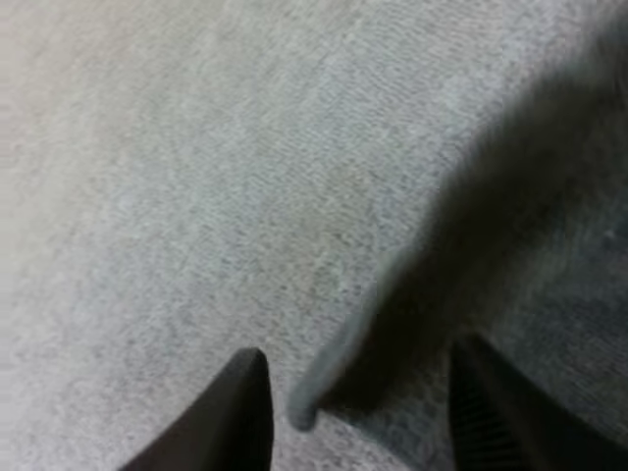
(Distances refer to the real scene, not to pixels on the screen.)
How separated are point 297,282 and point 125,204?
78mm

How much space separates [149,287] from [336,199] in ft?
0.25

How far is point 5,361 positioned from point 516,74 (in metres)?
0.22

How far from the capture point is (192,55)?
23.2 cm

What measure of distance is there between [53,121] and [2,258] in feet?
0.20

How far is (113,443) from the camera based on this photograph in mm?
216

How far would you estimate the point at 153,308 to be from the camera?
22.0 centimetres

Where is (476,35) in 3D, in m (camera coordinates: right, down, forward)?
(0.049, -0.069, 0.198)

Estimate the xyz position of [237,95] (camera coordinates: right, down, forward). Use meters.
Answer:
(-0.033, -0.056, 0.223)

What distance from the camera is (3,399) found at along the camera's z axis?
23.3 centimetres

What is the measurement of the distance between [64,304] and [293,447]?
0.11m

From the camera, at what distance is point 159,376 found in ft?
0.70

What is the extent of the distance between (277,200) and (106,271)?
7.3cm

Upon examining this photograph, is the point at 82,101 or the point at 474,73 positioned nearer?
the point at 474,73

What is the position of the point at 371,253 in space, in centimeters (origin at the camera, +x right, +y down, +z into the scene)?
(1.5, 0.2, 19.6)

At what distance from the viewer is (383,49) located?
0.21m

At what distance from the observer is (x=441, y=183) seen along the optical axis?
0.19 metres

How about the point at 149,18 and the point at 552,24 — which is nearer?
the point at 552,24

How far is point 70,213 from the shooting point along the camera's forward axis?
0.24m

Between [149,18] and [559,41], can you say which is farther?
[149,18]

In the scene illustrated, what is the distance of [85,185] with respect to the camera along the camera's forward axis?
0.24 metres
